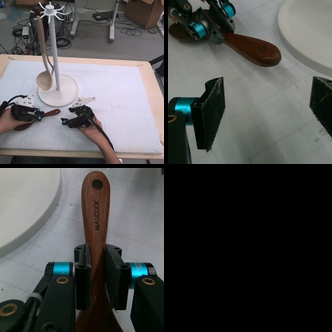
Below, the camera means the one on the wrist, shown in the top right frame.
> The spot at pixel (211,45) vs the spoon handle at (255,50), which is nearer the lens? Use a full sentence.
Comparing the spot at pixel (211,45) with the spoon handle at (255,50), the nearer to the camera is the spoon handle at (255,50).
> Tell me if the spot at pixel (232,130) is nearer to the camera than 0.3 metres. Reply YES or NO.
YES
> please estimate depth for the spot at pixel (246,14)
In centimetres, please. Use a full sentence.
The depth of the spot at pixel (246,14) is 24.2 centimetres.
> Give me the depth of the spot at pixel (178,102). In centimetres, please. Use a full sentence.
The distance from the camera to the spot at pixel (178,102) is 7.5 centimetres.
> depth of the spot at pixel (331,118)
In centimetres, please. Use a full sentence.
The distance from the camera to the spot at pixel (331,118) is 7.8 centimetres.
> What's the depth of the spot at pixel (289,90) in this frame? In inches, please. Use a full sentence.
In this image, the depth of the spot at pixel (289,90) is roughly 5.7 inches.
